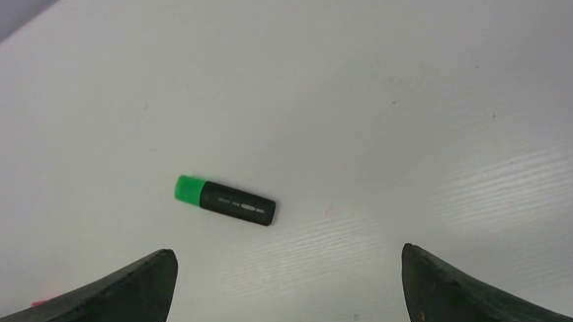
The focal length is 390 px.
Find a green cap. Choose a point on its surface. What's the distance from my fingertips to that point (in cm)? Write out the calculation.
Where the fingertips would meet: at (287, 255), depth ≈ 14.9 cm
Green cap: at (188, 188), depth ≈ 37.5 cm
Ahead = object depth − fingertip depth = 37.5 − 14.9 = 22.6 cm
Right of the fingertips ≈ -10.3 cm
Down from the fingertips ≈ -3.6 cm
Straight-line distance = √(ahead² + right² + down²) = √(22.6² + (-10.3)² + (-3.6)²) = 25.1 cm
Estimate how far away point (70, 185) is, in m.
0.461
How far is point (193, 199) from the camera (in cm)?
37.3
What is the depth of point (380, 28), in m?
0.328
